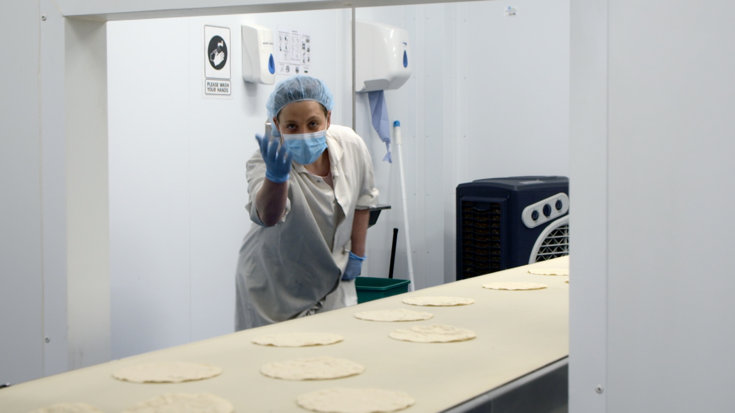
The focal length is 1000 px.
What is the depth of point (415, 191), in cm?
475.2
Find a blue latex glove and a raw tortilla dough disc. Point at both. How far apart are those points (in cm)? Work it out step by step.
Blue latex glove: pixel (274, 159), depth ≈ 269.0 cm
Raw tortilla dough disc: pixel (167, 373), depth ≈ 213.4 cm
Offset across the image ≈ 51.5 cm
Depth offset = 269.0 - 213.4 = 55.6 cm
Straight-line distance = sqrt(offset across the image^2 + depth offset^2) = sqrt(51.5^2 + 55.6^2) = 75.8 cm
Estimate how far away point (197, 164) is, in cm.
358.7
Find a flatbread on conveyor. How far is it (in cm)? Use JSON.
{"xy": [182, 403], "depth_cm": 199.1}
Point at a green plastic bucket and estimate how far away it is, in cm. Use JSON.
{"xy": [378, 288], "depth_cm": 378.4}
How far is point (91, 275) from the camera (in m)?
2.36
